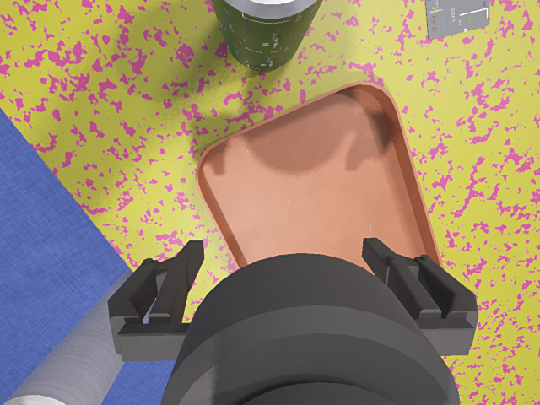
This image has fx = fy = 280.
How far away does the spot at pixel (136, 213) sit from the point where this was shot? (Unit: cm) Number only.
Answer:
26.4
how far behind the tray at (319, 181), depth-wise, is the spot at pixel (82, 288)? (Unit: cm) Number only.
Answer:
100.4
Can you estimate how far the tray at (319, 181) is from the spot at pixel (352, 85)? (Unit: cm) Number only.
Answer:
8.6
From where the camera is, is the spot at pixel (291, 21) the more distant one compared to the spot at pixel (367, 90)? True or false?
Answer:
False
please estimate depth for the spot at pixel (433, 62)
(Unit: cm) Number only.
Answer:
24.4
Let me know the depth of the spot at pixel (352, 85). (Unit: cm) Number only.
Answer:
22.1
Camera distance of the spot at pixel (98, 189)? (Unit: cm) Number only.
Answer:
25.6
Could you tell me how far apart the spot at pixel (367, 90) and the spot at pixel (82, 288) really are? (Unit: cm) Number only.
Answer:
147.7
